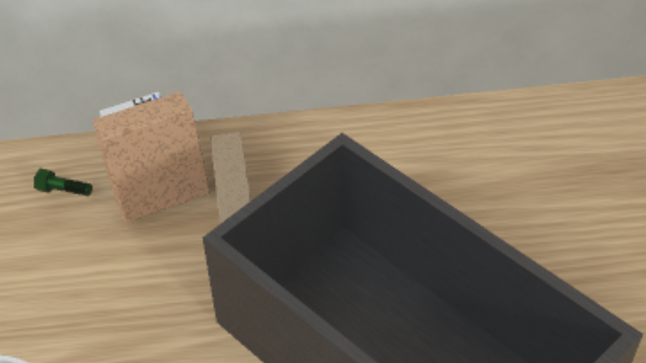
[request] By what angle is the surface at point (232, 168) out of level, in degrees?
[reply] 0 deg
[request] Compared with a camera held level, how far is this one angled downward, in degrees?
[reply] 48 deg
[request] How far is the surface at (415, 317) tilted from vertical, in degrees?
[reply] 90 deg
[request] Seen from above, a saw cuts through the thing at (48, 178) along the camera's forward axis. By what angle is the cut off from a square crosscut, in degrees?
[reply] 16 deg
